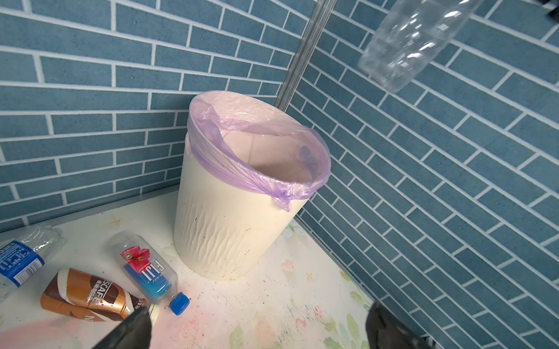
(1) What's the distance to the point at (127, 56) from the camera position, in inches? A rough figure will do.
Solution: Maybe 14 in.
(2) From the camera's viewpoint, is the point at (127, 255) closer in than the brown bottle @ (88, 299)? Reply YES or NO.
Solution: NO
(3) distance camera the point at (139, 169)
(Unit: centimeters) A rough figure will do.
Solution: Depth: 50 cm.
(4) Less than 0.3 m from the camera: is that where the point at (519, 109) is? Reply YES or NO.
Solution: NO
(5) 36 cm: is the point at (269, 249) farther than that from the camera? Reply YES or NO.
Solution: YES
